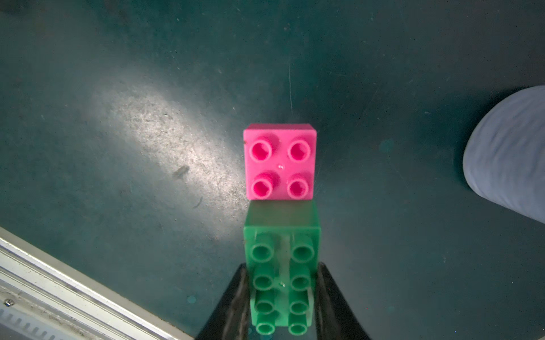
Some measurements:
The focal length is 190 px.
> Can you tell how far the pink brick located at (279, 145) is from the camera?
(A) 3 inches
(B) 15 inches
(C) 2 inches
(D) 7 inches
A
> does the gripper's pointing line pass within 1.5 inches of the pink brick located at (279, 145)
(A) Yes
(B) No
B
> tell me up or down in the wrist image to point at the green brick located at (282, 230)
(A) down
(B) up
B
